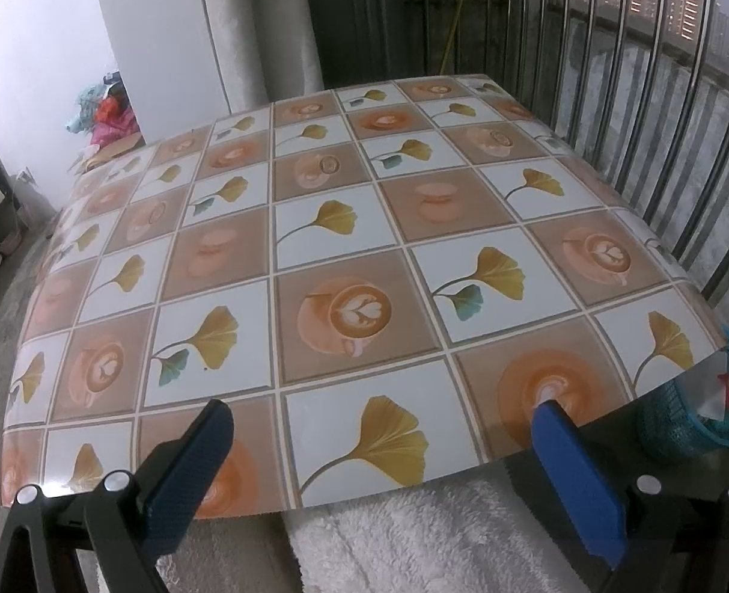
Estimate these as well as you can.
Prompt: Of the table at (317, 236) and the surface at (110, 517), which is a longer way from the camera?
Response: The table at (317, 236).

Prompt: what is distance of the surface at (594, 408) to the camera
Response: 6.4 in.

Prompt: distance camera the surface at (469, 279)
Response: 9.1 in.

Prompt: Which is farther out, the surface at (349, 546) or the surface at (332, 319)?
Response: The surface at (332, 319).

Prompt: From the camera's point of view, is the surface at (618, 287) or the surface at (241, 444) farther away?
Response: The surface at (618, 287).

